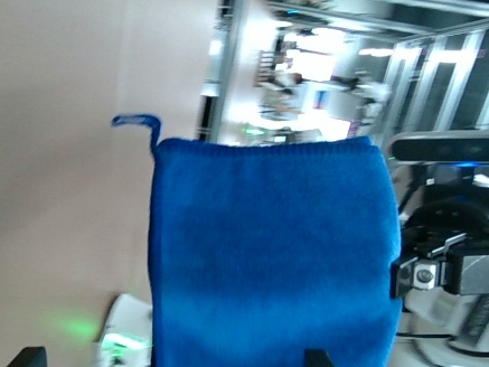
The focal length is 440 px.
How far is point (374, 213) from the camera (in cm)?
22.8
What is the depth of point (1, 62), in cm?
43.3
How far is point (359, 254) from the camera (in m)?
0.224
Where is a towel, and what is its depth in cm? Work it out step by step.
Location: (274, 240)
Endpoints: (149, 253), (399, 250)
Size in the image = √((399 - 149)² + (253 - 250)²) = 250 px
Physical size ≈ 13.0 cm
Distance from the camera = focal length × physical size / size in the image = 440 × 13.0 / 250 = 22.9 cm
